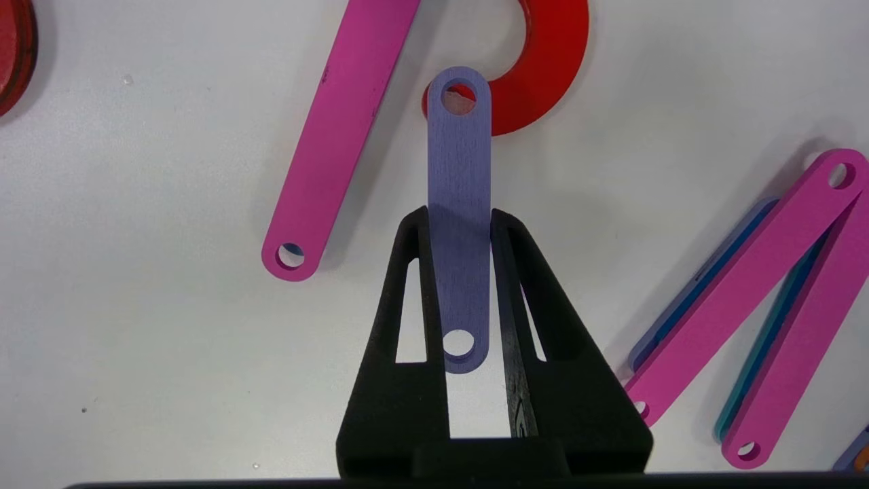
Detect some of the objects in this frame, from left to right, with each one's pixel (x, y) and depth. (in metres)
- pink flat bar: [370, 39]; 0.136 m
- red ring: [550, 60]; 0.145 m

